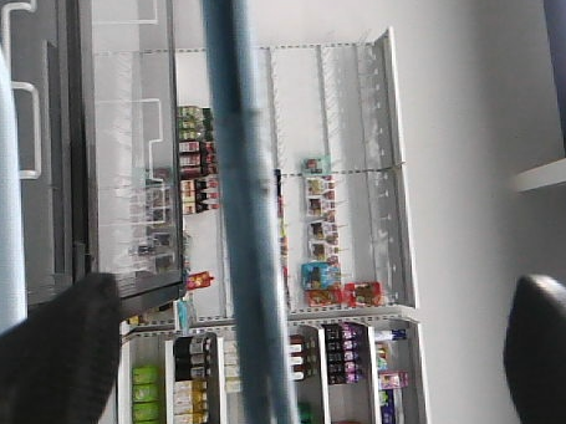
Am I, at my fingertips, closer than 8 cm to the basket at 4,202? No.
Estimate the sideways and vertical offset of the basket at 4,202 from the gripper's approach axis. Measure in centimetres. The sideways and vertical offset from the gripper's axis to the basket at 4,202 is 12.0 cm left and 2.9 cm down.
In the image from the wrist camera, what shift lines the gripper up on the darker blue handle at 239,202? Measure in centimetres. Needs 1.5 cm left and 2.8 cm up to point at the darker blue handle at 239,202.
